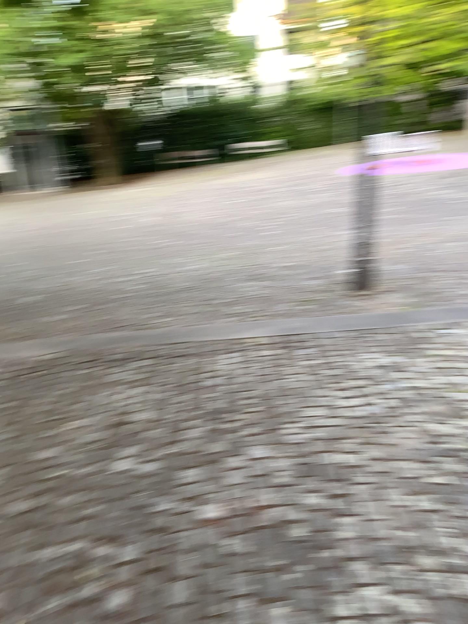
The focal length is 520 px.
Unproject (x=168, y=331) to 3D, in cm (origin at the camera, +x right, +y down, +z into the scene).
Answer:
(-55, 18, 428)

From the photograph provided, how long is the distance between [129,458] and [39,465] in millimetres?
437

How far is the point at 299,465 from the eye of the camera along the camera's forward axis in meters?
2.39

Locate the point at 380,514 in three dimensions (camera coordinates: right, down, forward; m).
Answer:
(0.57, 0.80, 2.04)

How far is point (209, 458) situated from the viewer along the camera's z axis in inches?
98.5

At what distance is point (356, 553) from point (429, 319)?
8.18 feet

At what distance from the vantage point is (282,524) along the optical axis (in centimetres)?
203

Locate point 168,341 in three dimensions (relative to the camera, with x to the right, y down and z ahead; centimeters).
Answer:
(-52, 24, 404)

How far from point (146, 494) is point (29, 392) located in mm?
1420

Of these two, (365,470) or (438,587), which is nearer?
(438,587)

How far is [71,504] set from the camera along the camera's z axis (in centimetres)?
223

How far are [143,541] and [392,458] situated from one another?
1150 millimetres

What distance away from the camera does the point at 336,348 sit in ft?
11.9

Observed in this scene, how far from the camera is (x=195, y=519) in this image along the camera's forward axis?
82.4 inches

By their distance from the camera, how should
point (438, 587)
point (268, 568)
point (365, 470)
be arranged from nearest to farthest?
point (438, 587), point (268, 568), point (365, 470)

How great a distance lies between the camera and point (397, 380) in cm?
307

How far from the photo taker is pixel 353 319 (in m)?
4.19

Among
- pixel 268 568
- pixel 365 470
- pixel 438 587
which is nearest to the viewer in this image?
pixel 438 587

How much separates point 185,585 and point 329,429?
45.2 inches

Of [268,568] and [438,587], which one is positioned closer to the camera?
[438,587]

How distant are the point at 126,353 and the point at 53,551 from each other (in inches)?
77.1

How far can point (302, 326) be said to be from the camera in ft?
13.6
